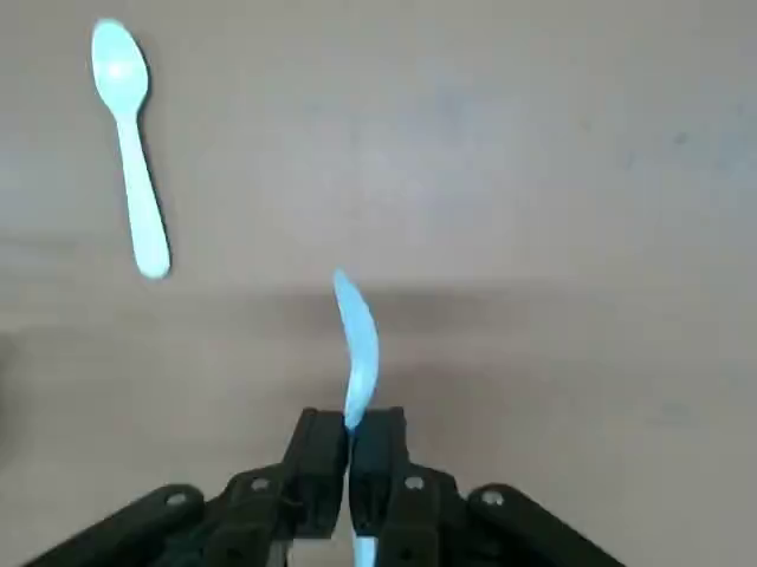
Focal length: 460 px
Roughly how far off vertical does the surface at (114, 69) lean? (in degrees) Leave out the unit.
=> 87
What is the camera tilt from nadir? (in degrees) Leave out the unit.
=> 7
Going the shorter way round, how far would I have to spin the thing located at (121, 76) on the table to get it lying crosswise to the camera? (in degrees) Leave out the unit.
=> 86
